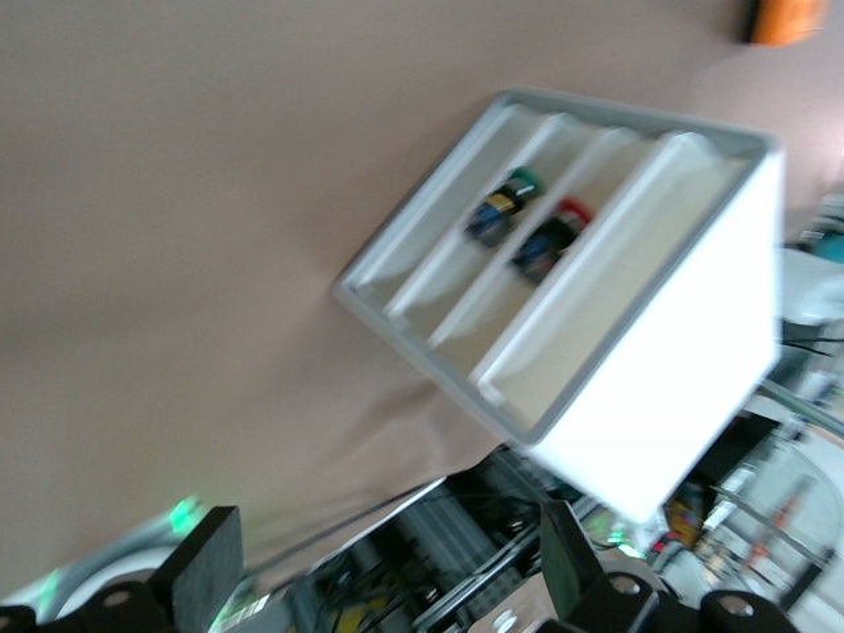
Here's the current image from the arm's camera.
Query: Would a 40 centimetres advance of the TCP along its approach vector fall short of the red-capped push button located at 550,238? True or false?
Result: false
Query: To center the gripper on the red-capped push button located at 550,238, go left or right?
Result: right
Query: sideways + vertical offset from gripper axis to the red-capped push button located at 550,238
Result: right by 11.4 centimetres and up by 10.9 centimetres
